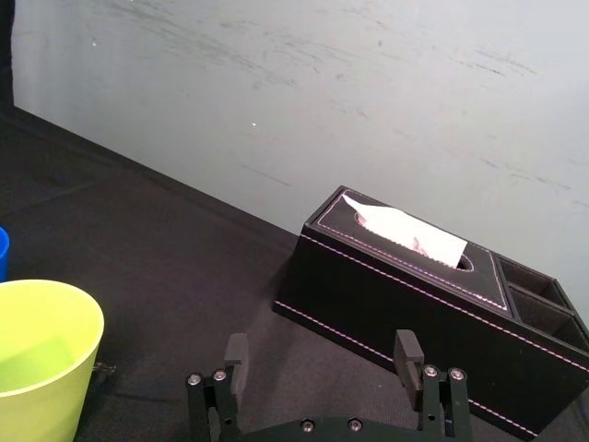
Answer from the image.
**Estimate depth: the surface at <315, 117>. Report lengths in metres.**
Approximately 0.672 metres.

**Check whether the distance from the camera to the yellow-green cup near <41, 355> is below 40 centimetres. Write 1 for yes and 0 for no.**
1

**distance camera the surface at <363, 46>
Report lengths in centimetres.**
Roughly 60.5 centimetres from the viewpoint.

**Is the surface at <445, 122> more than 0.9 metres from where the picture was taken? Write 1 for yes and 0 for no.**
0

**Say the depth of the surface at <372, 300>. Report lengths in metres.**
Estimated at 0.297 metres.

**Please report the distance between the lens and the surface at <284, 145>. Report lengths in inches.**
Roughly 28.0 inches from the viewpoint.

